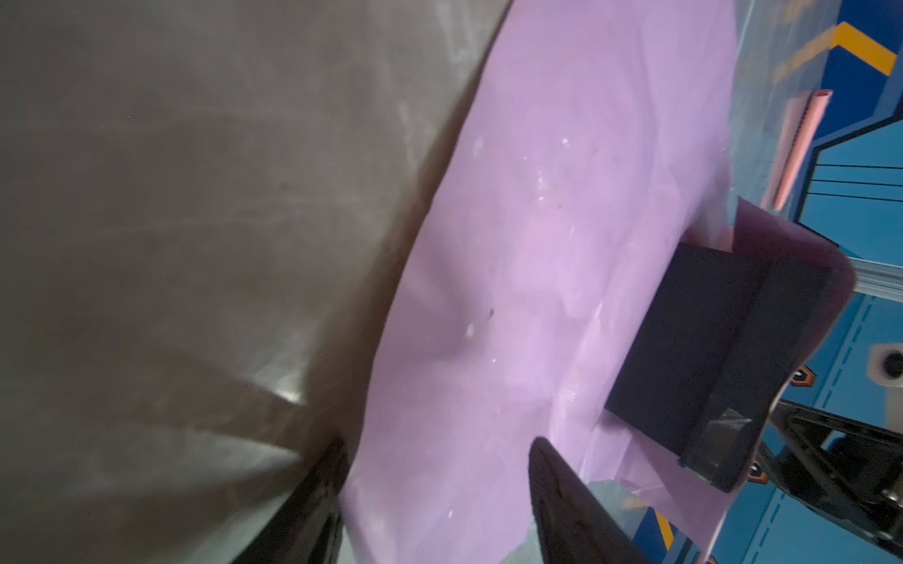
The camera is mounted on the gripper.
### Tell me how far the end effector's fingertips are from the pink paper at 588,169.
That's about 108 millimetres.

